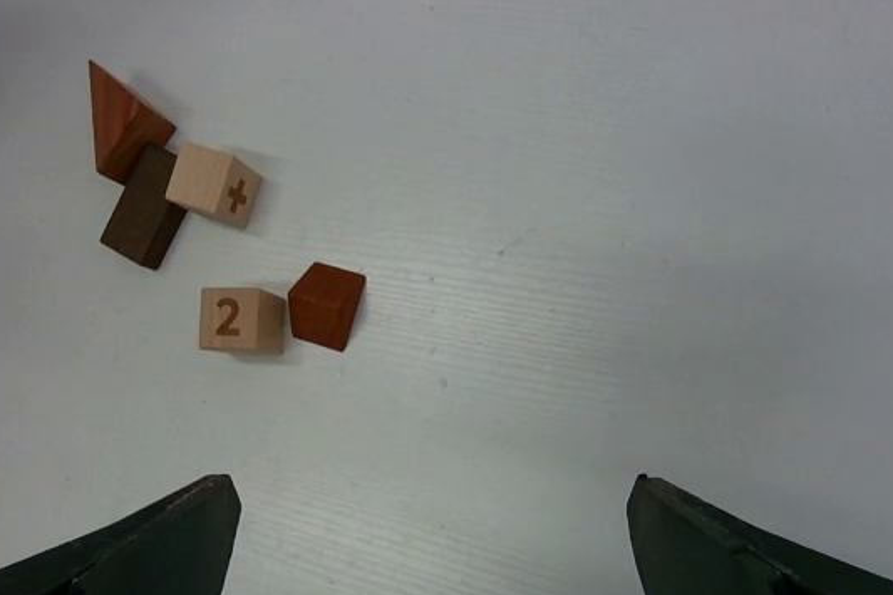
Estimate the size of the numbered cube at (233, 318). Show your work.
Real span ≈ 3.9 cm
Edge pixels: (202, 317), (284, 322)
Apparent span = √((284 - 202)² + (322 - 317)²) = 82 px
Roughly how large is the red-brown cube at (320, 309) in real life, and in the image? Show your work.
Real span ≈ 3.8 cm
Edge pixels: (311, 341), (333, 267)
Apparent span = √((333 - 311)² + (341 - 267)²) = 77 px
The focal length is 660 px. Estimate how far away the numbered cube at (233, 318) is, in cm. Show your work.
Depth = focal length × real span / apparent span = 660 × 3.9 / 82 = 31.4 cm
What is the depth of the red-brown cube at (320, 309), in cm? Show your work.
Depth = focal length × real span / apparent span = 660 × 3.8 / 77 = 32.6 cm
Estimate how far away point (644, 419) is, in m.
0.300
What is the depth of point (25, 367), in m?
0.370
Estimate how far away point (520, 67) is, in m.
0.314
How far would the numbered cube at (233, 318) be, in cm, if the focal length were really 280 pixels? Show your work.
Depth = focal length × real span / apparent span = 280 × 3.9 / 82 = 13.3 cm
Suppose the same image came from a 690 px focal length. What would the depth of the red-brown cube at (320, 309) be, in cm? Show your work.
Depth = focal length × real span / apparent span = 690 × 3.8 / 77 = 34.1 cm
